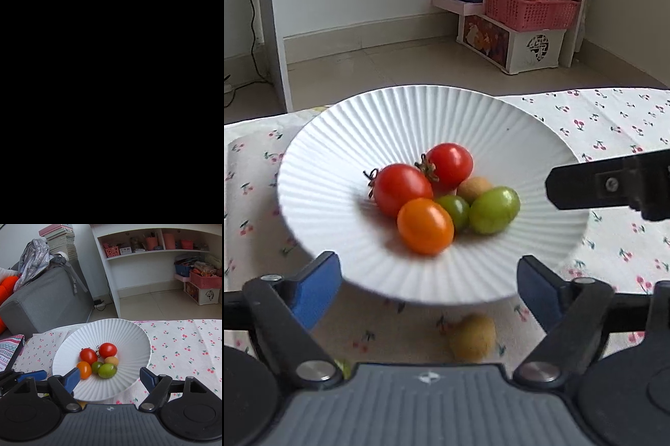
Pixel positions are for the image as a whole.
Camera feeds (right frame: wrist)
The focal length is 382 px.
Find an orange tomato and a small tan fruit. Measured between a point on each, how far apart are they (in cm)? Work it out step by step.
Orange tomato: pixel (424, 226), depth ~ 21.8 cm
Small tan fruit: pixel (473, 189), depth ~ 25.9 cm
Difference in the image plane ~ 3.9 cm
Depth difference = 25.9 - 21.8 = 4.1 cm
Straight-line distance = sqrt(difference in the image plane**2 + depth difference**2) = sqrt(3.9**2 + 4.1**2) = 5.7 cm
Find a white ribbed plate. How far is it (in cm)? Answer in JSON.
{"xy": [348, 150], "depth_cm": 28.5}
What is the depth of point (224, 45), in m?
1.001
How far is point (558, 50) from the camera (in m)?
1.228
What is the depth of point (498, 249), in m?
0.231
